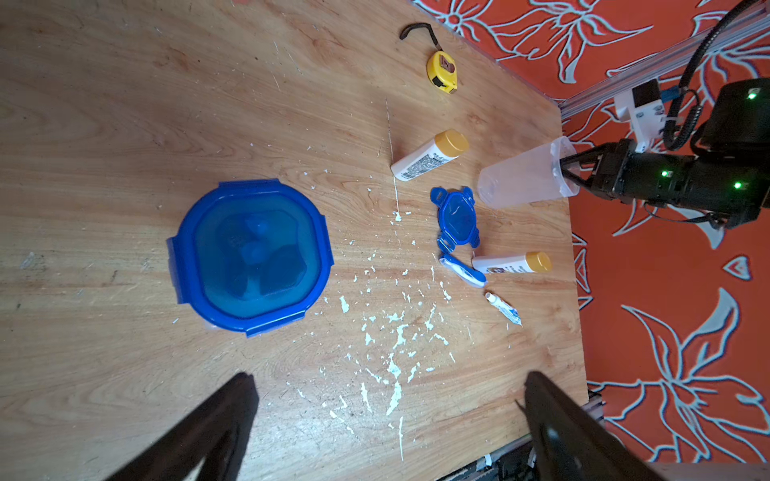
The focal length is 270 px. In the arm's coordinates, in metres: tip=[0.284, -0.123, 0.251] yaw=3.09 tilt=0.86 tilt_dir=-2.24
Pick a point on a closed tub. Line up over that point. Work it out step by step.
Closed tub: at (250, 253)
Spot straight below the gripper: (266, 321)
Gap right in the picture ≈ -0.038 m
Gap up in the picture ≈ 0.050 m
Picture right, in the arm's axes = (cos(yaw), sin(yaw)) = (cos(3.09), sin(3.09)) = (-0.999, 0.052)
Picture up, in the arm's axes = (-sin(yaw), cos(yaw)) = (-0.052, -0.999)
Move = gap right × picture right + gap up × picture up = -0.038 × (-0.999, 0.052) + 0.050 × (-0.052, -0.999) = (0.035, -0.052) m
Target = tip + move = (0.284, -0.123) + (0.035, -0.052) = (0.319, -0.175) m
Length of the move = √(0.035² + (-0.052)²) = 0.063 m
Lined up before the move (within 0.02 m)? 0.063 ≥ 0.02, so no
